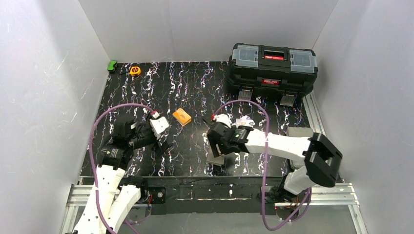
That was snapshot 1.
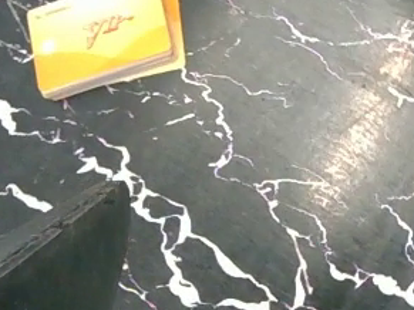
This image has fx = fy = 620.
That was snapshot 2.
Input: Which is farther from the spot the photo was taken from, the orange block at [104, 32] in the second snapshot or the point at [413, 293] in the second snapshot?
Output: The orange block at [104, 32] in the second snapshot
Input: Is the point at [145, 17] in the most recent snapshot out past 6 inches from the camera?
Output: Yes
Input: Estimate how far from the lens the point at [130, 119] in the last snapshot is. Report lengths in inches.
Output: Approximately 14.9 inches
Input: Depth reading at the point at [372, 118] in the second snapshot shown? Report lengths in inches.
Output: Approximately 13.0 inches
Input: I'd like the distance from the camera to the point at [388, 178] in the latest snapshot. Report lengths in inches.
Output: Approximately 12.7 inches
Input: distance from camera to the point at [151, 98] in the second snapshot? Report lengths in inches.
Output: Approximately 14.8 inches
